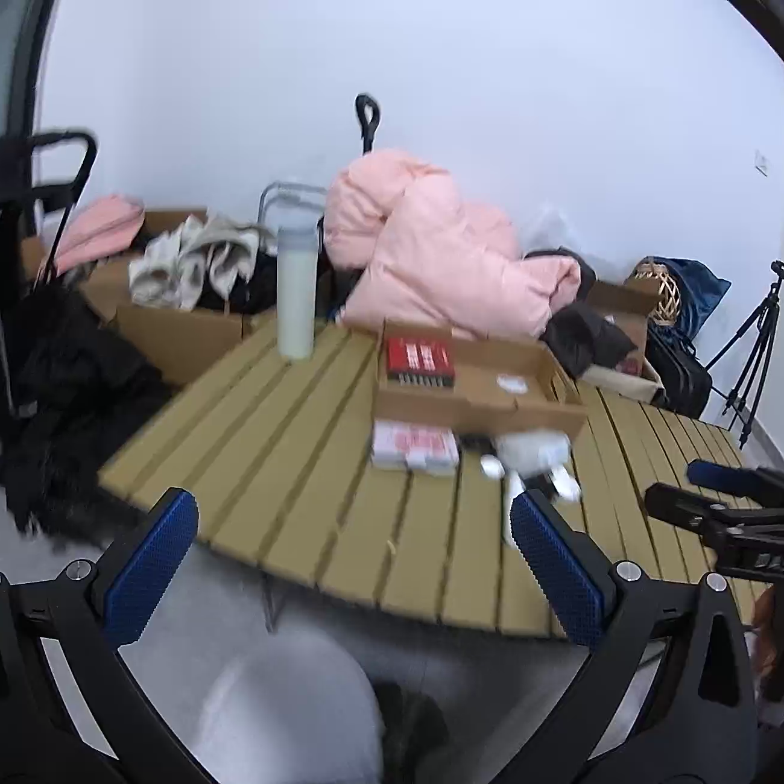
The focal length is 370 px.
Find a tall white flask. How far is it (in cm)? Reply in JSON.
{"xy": [296, 243], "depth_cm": 51.3}
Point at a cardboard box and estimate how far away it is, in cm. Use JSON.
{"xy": [477, 404], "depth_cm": 46.6}
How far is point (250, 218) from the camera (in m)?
1.198
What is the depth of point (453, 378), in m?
0.562
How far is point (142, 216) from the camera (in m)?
1.092
